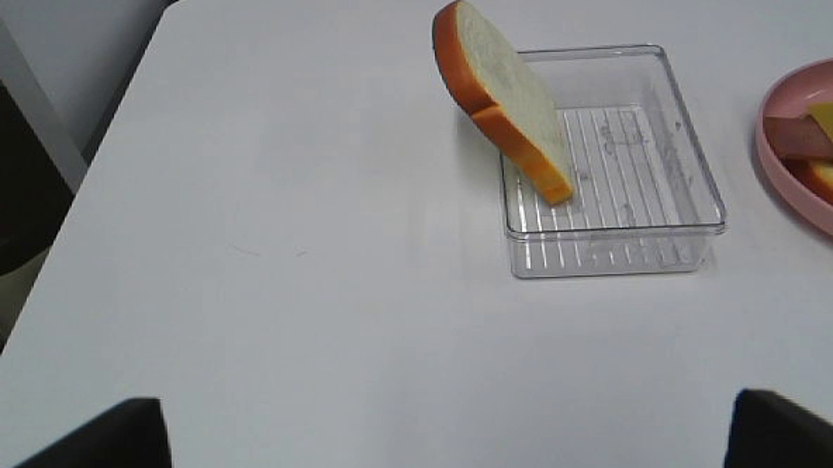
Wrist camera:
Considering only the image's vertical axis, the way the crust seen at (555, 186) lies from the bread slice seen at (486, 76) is down.
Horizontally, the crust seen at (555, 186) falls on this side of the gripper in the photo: right
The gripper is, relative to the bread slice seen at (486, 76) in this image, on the left.
